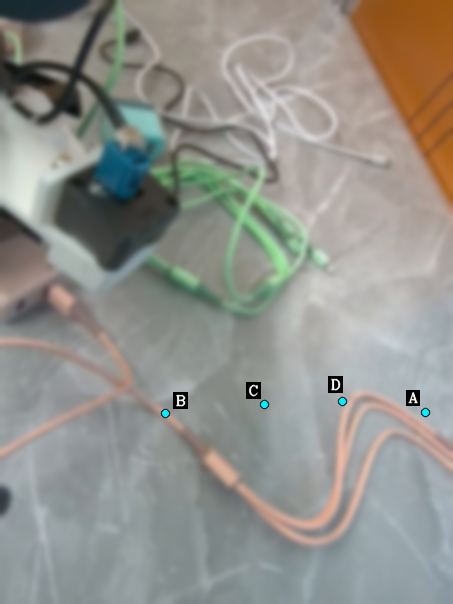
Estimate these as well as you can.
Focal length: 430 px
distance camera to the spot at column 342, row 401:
12 inches
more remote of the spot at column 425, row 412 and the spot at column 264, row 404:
the spot at column 425, row 412
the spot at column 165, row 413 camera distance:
10 inches
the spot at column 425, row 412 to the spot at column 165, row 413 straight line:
8 inches
